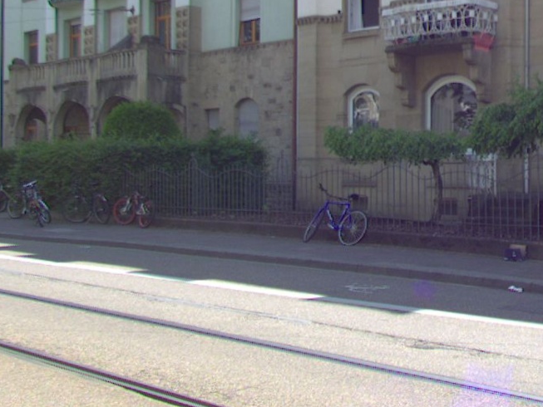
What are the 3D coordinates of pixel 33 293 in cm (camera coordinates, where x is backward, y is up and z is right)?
(-1090, -103, -277)

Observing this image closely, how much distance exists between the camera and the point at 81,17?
34.7m

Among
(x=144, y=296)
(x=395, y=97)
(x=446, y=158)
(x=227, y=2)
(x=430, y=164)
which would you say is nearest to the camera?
(x=144, y=296)

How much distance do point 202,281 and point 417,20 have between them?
422 inches

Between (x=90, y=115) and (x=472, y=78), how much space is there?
15.7 meters

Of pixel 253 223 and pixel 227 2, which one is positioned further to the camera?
pixel 227 2

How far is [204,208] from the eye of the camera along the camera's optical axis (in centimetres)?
2153

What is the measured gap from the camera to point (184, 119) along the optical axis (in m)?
29.2

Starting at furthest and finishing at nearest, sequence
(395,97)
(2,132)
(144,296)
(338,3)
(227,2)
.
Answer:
(2,132) > (227,2) > (338,3) > (395,97) > (144,296)

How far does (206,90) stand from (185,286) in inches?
728

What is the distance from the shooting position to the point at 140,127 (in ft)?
77.9

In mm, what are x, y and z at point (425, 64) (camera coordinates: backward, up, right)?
(-21319, 3550, 4009)

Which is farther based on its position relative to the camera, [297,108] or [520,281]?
[297,108]

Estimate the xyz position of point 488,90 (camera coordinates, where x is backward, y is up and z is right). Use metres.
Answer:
(-19.64, 2.66, 5.26)

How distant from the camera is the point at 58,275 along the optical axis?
12682mm

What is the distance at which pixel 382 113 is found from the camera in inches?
906

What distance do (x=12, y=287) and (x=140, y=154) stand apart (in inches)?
428

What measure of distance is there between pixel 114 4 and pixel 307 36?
10.7m

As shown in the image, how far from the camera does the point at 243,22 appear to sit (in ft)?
92.0

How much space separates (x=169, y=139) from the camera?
78.9 ft

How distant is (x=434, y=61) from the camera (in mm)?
21053

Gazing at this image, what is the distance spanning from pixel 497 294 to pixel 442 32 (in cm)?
1069
